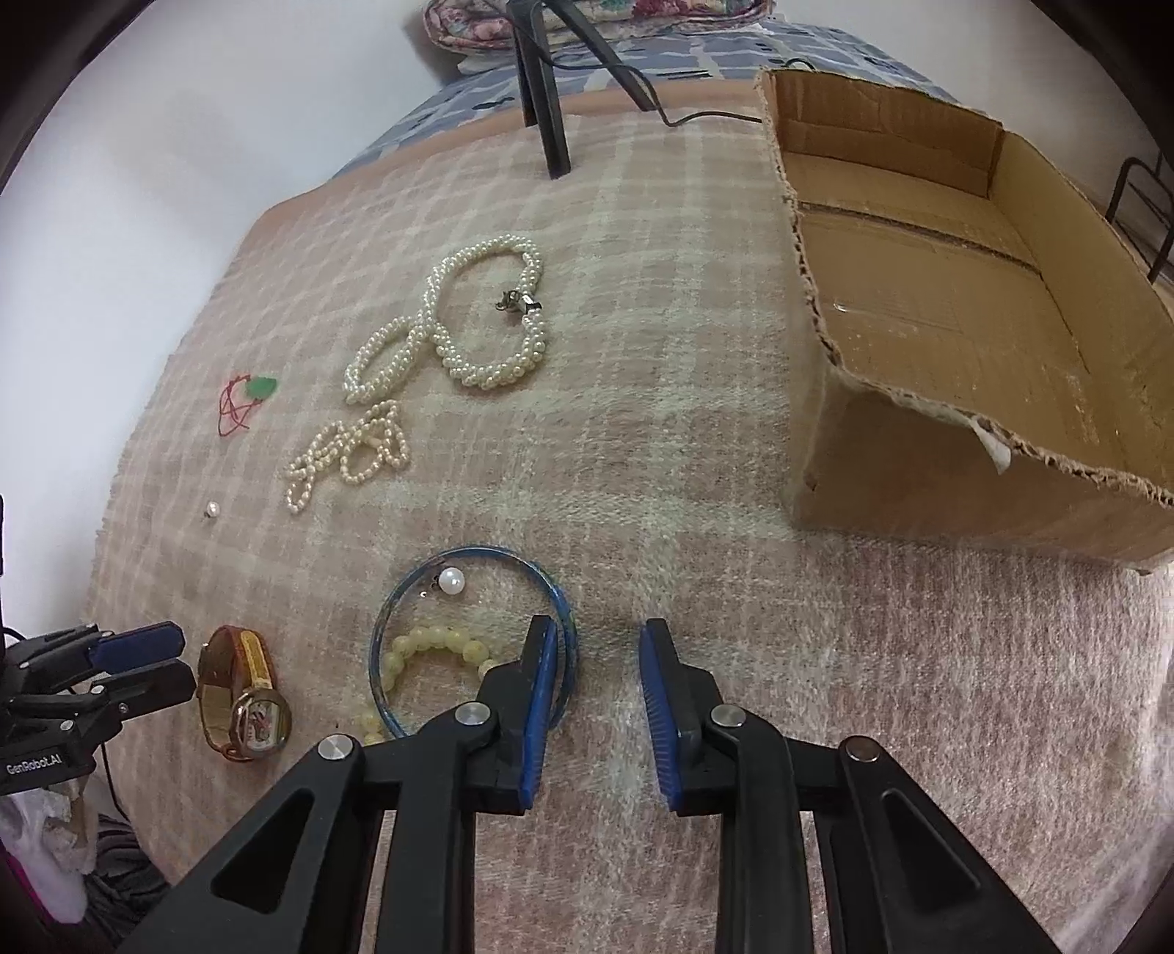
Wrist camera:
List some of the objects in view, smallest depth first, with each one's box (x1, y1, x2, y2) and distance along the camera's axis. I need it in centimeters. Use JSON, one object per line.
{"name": "brown wristwatch", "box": [197, 625, 291, 762], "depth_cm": 12.3}
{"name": "small pearl bracelet", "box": [363, 626, 500, 745], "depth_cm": 12.6}
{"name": "white pearl earring", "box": [437, 567, 465, 595], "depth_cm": 13.7}
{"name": "twisted pearl necklace", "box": [286, 234, 547, 514], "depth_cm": 19.5}

